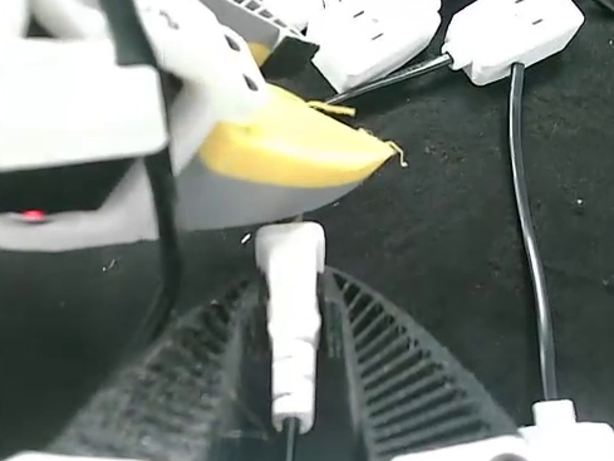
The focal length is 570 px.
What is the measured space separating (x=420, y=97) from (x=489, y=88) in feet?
0.098

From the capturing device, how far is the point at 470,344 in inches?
7.75

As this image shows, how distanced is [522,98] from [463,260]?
77 millimetres

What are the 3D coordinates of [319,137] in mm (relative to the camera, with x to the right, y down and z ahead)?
(2, -18, 112)

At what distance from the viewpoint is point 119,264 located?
200 millimetres

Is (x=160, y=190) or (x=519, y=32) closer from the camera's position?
(x=160, y=190)

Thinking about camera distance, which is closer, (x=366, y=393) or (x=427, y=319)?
(x=366, y=393)

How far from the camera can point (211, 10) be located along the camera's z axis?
0.440ft

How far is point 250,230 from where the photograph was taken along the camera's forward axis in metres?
0.206

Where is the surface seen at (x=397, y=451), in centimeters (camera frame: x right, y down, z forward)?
(1.3, 3.1, 8.1)

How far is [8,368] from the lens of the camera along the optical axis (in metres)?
0.187

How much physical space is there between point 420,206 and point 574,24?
0.095 meters

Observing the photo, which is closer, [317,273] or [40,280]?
[317,273]

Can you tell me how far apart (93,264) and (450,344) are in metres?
0.125

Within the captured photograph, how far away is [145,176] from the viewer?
0.310 ft

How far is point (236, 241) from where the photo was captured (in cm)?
20.5

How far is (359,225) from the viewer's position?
0.209 metres
